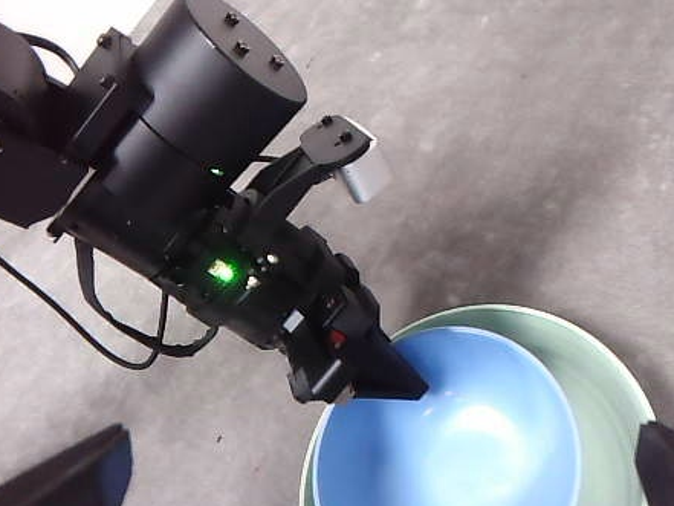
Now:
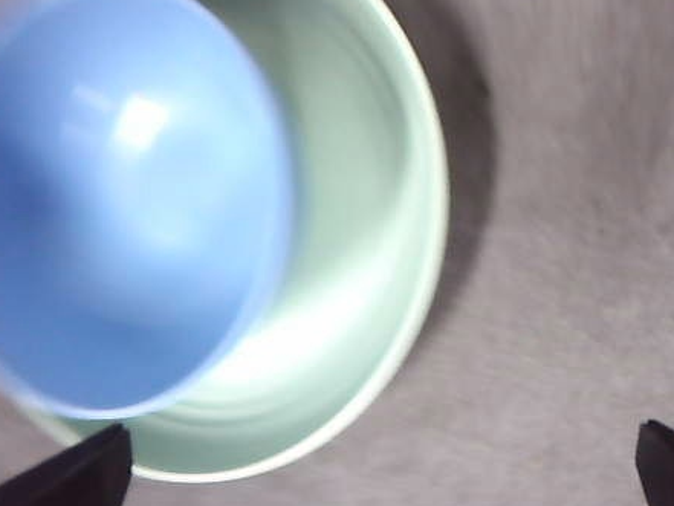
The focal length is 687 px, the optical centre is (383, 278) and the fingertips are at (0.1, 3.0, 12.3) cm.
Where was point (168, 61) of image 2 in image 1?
[497, 390]
